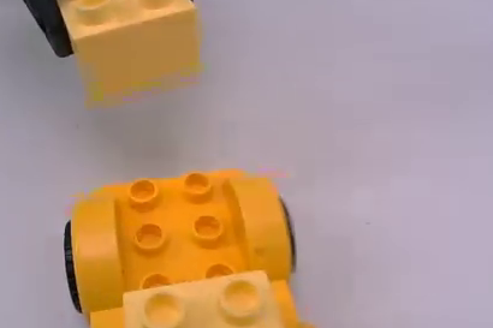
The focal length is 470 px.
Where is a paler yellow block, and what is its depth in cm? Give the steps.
Position in the image: (131, 23)
Opposite edges: (72, 44), (194, 9)
Size in the image = √((194 - 72)² + (44 - 9)²) = 127 px
Physical size ≈ 3.1 cm
Distance from the camera = focal length · physical size / size in the image = 470 · 3.1 / 127 = 11.5 cm
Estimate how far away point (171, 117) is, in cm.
19.2
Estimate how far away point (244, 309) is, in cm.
9.6
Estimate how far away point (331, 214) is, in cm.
16.1
